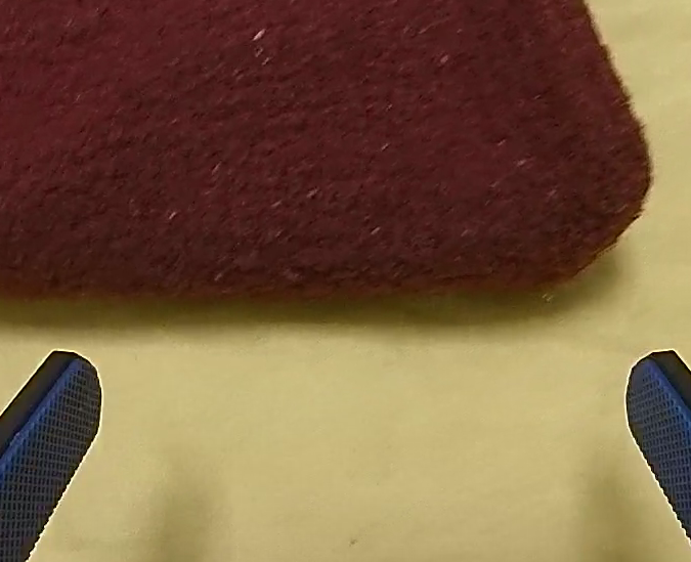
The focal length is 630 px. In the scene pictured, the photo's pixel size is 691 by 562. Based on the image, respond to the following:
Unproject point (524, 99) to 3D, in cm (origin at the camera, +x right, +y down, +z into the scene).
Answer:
(4.5, -4.4, 14.8)

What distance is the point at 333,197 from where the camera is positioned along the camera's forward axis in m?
0.15

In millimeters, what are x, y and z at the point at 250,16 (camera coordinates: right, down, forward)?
(-27, -73, 164)

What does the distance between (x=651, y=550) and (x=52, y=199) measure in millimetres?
185

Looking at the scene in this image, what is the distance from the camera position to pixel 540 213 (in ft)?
0.48

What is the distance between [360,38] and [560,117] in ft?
0.19

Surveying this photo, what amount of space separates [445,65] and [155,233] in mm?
87

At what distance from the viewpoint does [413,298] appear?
17.0 cm

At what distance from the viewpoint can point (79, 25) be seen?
0.17 m

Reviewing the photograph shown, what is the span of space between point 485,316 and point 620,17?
4.58 inches

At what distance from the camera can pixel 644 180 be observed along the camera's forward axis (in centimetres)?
14.0

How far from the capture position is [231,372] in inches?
6.53

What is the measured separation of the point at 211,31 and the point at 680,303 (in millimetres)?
155

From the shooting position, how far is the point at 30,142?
0.16 m

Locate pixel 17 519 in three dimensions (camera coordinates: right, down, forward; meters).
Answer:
(-0.048, 0.037, 0.081)

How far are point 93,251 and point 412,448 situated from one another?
0.10 m

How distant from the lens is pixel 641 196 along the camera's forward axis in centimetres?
14.2

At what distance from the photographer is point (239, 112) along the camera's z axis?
0.521 feet
